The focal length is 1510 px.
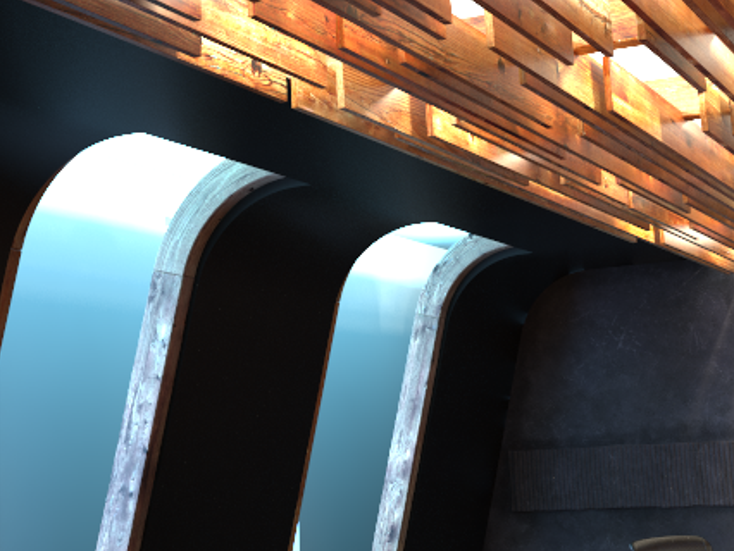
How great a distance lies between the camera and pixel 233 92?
536cm

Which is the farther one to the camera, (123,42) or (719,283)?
(719,283)

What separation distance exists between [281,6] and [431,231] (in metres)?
8.60

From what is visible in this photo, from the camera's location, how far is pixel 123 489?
7443mm

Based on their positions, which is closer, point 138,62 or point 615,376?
point 138,62

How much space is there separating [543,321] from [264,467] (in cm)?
393

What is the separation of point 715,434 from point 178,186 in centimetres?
437

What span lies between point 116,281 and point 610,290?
424 centimetres

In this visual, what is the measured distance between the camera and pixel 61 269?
8.49 metres

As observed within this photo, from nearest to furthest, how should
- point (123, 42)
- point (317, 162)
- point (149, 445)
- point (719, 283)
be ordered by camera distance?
point (123, 42), point (317, 162), point (149, 445), point (719, 283)

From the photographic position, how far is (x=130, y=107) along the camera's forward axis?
5.52m

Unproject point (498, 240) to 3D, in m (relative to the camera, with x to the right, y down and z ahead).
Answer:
(0.83, -0.23, 9.56)

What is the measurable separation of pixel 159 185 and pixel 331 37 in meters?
5.21

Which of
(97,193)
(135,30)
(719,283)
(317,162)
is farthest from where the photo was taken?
(719,283)

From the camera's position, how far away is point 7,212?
605 centimetres

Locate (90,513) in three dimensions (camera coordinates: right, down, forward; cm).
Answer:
(-154, 131, 857)

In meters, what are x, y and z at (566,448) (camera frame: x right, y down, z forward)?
(1.50, 1.29, 11.65)

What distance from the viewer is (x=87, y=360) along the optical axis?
865cm

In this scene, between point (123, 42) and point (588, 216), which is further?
point (588, 216)

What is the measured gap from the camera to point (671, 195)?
760 cm

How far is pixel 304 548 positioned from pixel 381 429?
64.3 inches

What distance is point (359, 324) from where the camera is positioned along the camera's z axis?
12025 mm

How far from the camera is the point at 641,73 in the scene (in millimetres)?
7580
